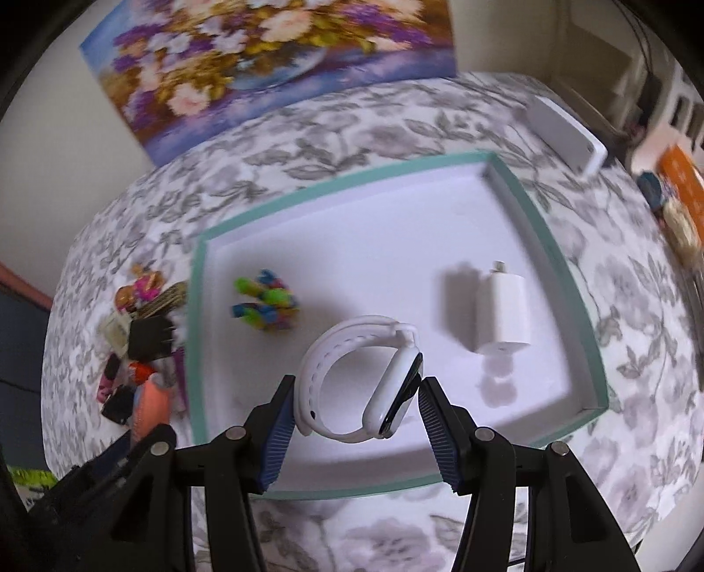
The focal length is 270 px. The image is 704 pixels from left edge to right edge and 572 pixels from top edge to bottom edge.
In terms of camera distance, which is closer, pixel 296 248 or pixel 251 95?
pixel 296 248

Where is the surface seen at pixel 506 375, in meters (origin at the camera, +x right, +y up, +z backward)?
(0.102, -0.045, -0.161)

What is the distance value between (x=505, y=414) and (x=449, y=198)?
180 mm

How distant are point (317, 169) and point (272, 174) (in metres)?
0.059

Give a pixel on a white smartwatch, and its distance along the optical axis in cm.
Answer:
(361, 383), 18.0 cm

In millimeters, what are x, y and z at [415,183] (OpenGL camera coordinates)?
(53, 114, -223)

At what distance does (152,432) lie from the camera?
111 millimetres

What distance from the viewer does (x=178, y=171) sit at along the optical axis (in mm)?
351

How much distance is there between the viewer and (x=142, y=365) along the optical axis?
21.1cm

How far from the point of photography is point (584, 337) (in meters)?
0.139

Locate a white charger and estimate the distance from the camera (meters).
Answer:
(504,315), 0.135 meters

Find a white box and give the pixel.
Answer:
(566, 132)

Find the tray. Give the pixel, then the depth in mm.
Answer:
[559,260], 155 mm

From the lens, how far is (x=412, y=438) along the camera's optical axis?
0.161 meters

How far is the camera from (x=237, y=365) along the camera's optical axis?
204mm

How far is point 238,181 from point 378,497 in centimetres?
35.7

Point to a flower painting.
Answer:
(264, 66)

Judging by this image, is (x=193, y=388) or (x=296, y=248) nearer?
(x=193, y=388)

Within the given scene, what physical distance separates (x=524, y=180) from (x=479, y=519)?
0.282 metres

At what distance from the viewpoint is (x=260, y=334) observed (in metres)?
0.208

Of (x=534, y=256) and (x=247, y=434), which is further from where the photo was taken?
(x=534, y=256)

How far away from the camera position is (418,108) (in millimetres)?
267
